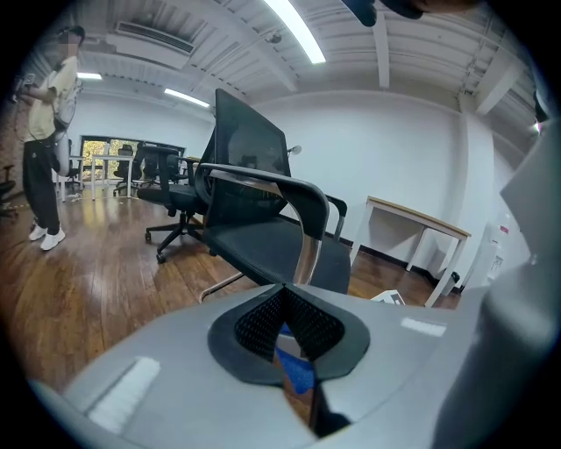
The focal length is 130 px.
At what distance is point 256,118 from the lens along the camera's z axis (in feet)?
1.741

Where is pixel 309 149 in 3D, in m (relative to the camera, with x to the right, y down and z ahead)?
(0.543, -1.319, 2.243)

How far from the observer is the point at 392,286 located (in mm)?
1043

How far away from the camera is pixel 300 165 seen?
238.5cm

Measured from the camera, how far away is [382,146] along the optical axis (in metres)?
1.577

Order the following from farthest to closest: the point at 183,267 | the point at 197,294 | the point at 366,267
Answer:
the point at 366,267 > the point at 183,267 > the point at 197,294

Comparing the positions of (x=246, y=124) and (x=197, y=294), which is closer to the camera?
(x=246, y=124)

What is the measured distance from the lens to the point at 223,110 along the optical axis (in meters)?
0.368

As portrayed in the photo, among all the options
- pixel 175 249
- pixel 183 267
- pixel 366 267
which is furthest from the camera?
pixel 366 267

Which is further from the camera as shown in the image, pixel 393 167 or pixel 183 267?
pixel 393 167

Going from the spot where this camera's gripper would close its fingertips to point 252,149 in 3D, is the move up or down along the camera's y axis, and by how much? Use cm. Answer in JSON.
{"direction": "up", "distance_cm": 34.7}

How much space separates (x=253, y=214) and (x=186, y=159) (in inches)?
41.26

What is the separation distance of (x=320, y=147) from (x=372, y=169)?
0.956 meters

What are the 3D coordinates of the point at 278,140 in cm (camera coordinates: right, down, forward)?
(-1.2, -45.0, 67.7)

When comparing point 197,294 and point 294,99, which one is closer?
point 197,294

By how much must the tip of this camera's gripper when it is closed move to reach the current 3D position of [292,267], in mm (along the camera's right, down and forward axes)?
(24, 73, 233)

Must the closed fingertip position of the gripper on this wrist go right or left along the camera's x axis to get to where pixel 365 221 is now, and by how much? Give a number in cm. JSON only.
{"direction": "right", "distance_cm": 72.1}

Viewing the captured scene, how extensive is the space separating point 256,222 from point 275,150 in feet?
1.292

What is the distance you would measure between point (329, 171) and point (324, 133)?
716 mm

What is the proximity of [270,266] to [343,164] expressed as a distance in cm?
220.4

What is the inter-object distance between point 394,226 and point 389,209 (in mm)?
1069

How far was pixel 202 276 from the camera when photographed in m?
0.750

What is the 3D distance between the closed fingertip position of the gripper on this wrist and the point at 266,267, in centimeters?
22.0

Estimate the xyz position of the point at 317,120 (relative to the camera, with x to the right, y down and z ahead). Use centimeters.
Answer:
(69.5, -187.1, 207.5)

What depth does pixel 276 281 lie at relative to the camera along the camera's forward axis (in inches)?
11.23

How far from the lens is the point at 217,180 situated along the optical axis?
0.360 meters

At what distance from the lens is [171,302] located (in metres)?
0.501
